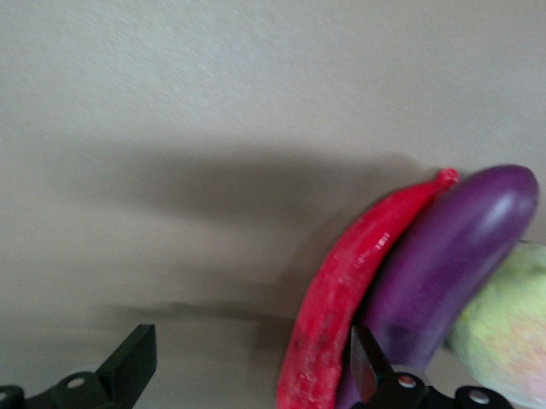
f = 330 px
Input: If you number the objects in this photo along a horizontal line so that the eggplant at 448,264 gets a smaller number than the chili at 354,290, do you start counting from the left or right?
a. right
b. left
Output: a. right
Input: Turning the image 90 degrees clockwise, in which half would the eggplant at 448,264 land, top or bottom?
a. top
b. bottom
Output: b. bottom
